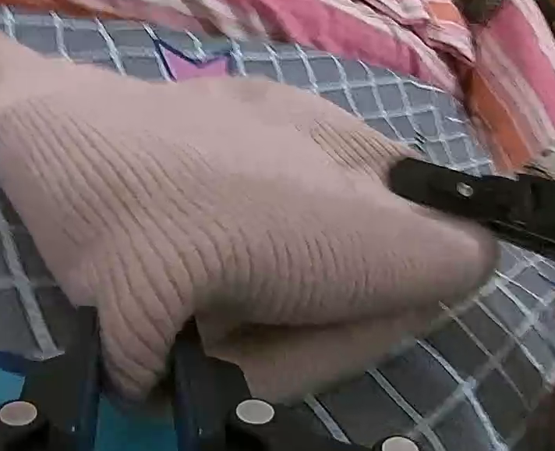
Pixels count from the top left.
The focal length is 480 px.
Which is further into the scene, pixel column 429, row 39 or pixel column 247, row 243? Answer in JSON.
Answer: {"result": "pixel column 429, row 39"}
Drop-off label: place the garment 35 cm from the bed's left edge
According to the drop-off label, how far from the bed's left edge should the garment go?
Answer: 35 cm
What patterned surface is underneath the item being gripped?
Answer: Grey fabric with white crossing lines
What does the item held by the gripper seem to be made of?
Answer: Ribbed knit fabric
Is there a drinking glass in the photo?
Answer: No
